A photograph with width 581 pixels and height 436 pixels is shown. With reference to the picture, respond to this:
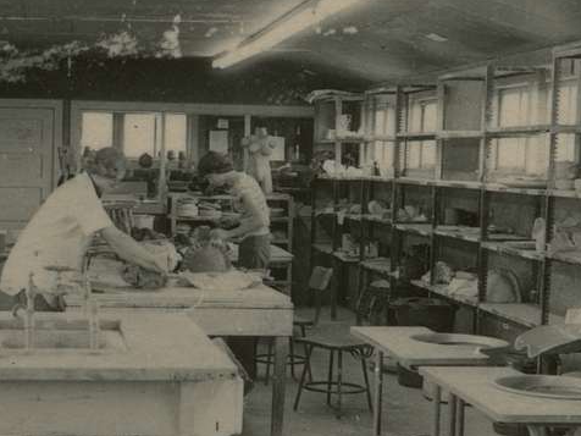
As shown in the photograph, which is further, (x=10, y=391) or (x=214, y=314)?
(x=214, y=314)

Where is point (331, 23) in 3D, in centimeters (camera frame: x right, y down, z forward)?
(39, -188, 1094)

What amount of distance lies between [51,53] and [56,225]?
8.39 m

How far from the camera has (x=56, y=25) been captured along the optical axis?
11512 millimetres

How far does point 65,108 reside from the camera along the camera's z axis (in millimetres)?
14329

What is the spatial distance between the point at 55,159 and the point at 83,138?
18.1 inches

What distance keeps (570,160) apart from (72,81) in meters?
7.85

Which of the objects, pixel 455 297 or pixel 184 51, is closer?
pixel 455 297

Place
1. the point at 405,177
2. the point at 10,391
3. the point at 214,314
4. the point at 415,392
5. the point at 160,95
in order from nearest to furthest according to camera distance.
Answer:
the point at 10,391 < the point at 214,314 < the point at 415,392 < the point at 405,177 < the point at 160,95

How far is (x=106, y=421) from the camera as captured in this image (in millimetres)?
4141

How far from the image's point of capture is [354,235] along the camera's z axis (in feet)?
45.9

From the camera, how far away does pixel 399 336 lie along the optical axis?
6.22m

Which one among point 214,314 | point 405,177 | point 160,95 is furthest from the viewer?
point 160,95

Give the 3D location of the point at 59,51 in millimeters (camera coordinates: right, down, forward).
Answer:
(-2942, -2114, 14069)

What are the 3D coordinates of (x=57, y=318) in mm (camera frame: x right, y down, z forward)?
(-1065, 459, 5044)

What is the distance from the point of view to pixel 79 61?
46.9 feet

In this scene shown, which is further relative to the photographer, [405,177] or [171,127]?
[171,127]

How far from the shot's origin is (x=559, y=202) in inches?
361

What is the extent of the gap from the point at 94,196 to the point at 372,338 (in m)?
1.72

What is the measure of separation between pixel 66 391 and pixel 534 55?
640 cm

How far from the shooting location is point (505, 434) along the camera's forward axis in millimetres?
7695

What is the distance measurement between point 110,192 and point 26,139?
143cm

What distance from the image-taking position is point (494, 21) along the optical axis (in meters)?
9.08
